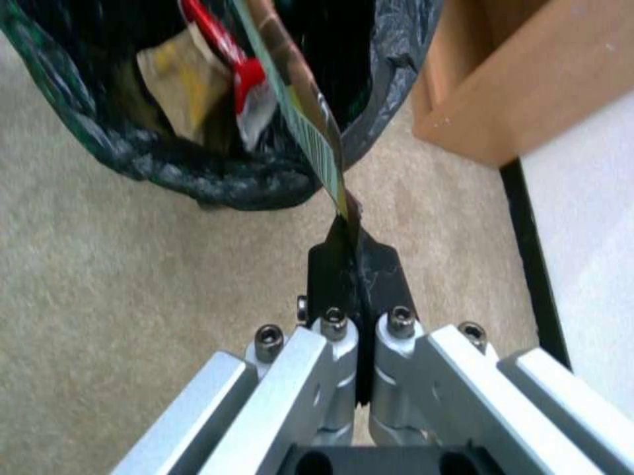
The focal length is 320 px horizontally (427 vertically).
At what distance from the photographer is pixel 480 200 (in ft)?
2.43

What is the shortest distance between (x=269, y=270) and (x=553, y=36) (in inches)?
20.40

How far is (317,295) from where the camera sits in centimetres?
10.7

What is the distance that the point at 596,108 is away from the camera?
0.66m

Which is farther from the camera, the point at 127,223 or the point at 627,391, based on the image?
the point at 627,391

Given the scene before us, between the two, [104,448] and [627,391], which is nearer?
[104,448]

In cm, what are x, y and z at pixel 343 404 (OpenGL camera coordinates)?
(0.8, -3.7, -9.5)

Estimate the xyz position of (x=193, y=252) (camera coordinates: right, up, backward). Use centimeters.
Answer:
(-15.2, -1.3, -39.1)

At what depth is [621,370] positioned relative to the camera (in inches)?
24.18

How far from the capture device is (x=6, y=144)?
1.063ft

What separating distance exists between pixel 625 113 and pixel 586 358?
378 millimetres

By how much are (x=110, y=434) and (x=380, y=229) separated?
0.43 metres

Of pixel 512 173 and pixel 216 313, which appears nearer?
pixel 216 313

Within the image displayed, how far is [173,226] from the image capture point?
38.6 centimetres

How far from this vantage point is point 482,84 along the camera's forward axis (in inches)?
22.46

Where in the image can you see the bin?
(198,167)

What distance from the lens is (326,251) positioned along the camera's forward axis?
12.3 centimetres

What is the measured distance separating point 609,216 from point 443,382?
80.2 cm
